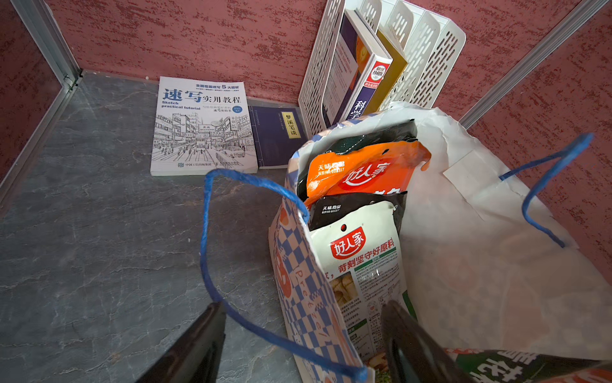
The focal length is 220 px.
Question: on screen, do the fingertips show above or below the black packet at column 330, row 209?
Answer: Below

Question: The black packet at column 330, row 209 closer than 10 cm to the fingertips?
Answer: No

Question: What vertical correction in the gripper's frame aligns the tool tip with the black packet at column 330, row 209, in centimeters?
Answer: down 3.9

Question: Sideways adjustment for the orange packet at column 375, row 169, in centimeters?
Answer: right 8.5

